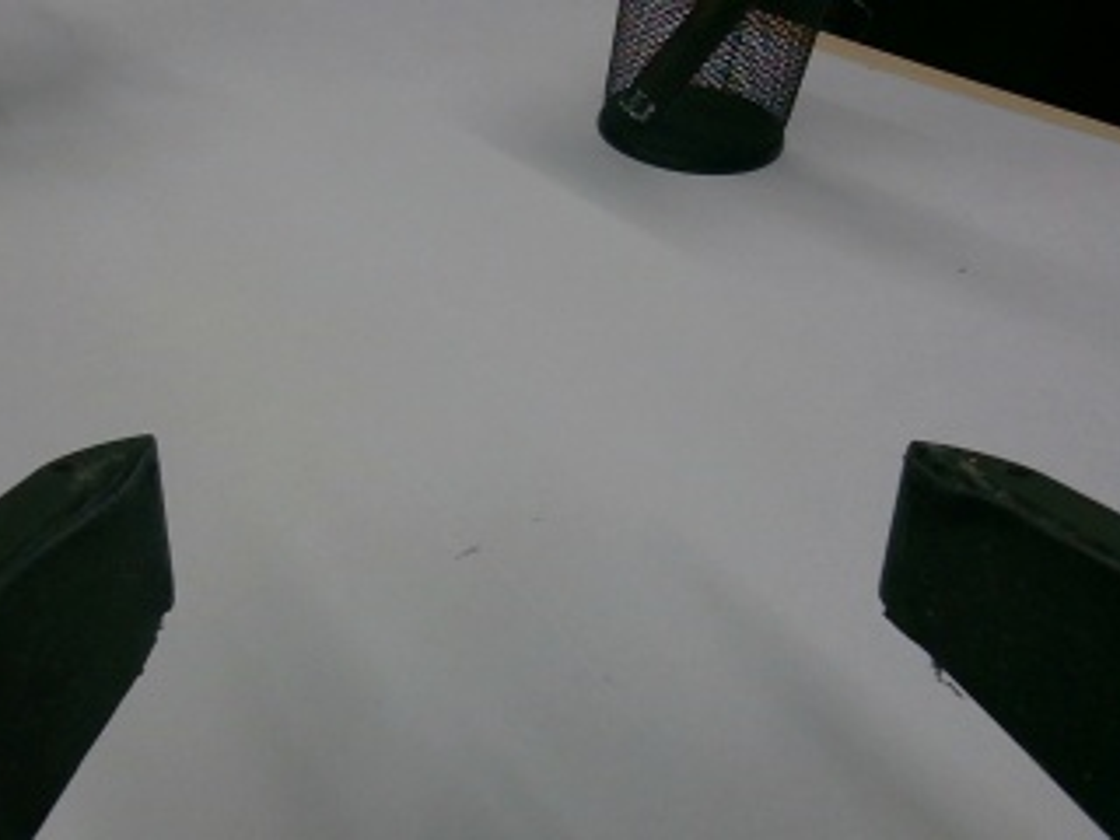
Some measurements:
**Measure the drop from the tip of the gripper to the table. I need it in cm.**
6

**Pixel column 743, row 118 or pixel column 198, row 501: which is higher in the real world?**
pixel column 743, row 118

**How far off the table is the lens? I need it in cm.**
15

